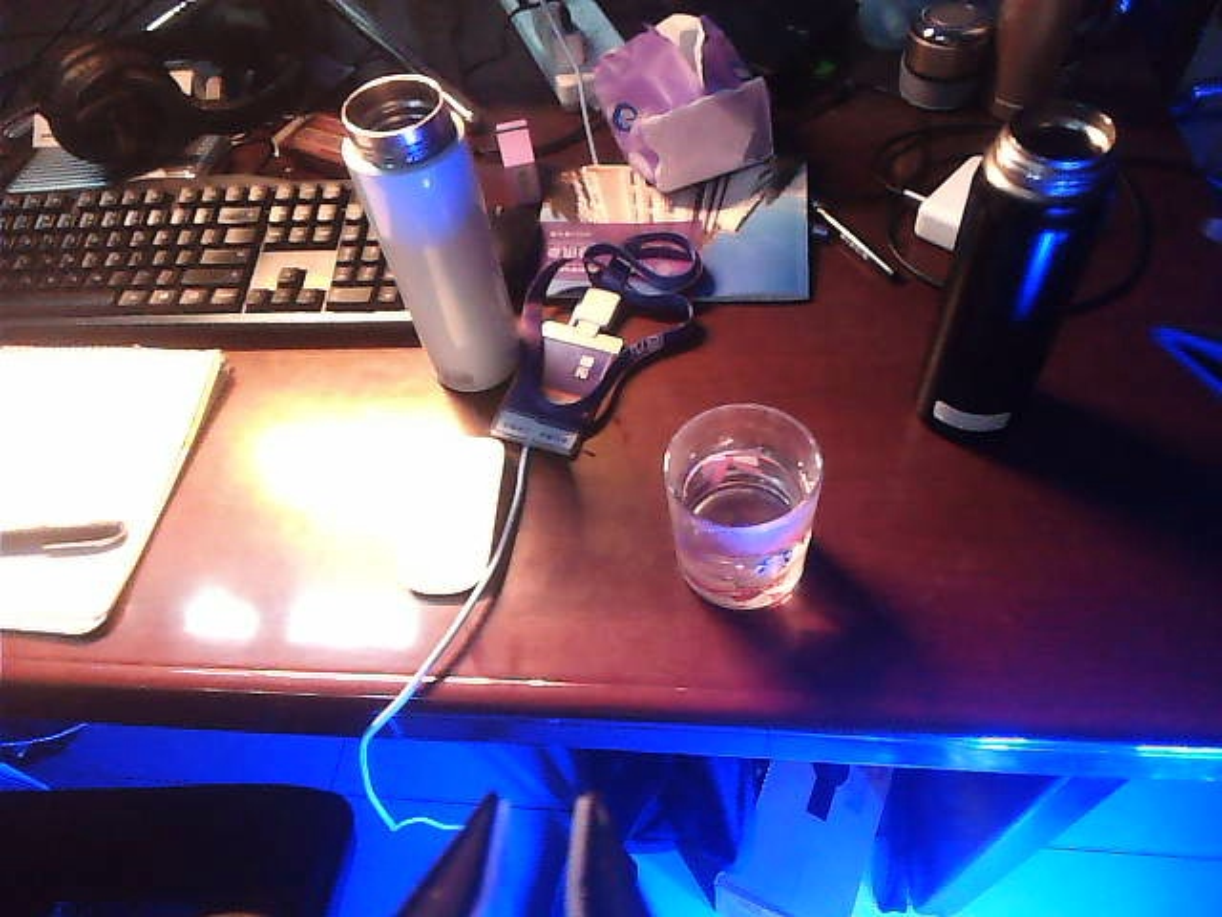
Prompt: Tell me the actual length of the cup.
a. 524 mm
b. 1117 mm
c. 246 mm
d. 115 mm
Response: d.

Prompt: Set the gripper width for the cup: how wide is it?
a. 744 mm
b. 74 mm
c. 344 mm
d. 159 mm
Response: b.

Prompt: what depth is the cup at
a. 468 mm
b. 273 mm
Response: a.

